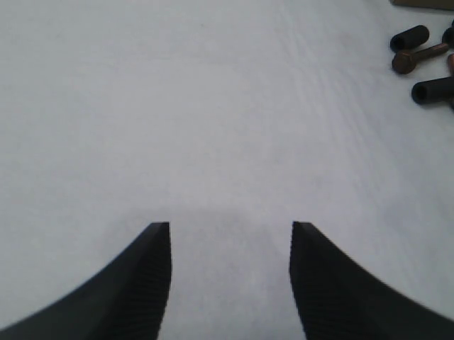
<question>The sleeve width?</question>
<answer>About 17 mm</answer>
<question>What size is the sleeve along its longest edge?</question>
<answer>About 38 mm</answer>
